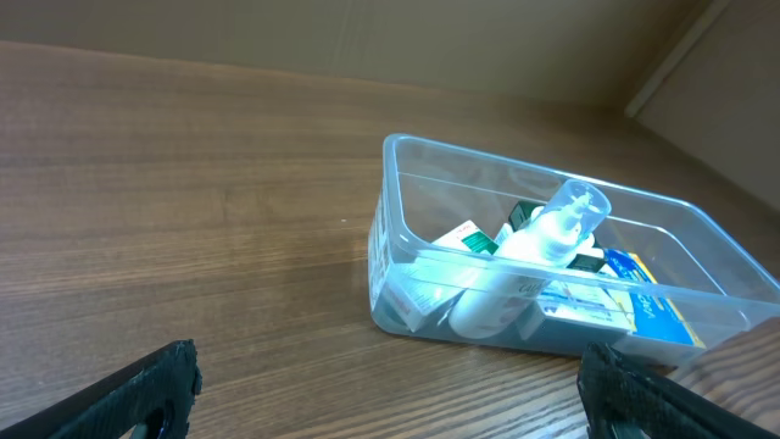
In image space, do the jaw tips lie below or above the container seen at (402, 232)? below
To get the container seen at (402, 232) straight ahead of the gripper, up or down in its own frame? down
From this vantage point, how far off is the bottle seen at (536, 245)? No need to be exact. 26 cm
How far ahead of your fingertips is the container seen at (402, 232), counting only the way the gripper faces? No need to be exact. 14 cm
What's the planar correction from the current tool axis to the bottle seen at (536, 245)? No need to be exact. 10 cm to the right, 6 cm down
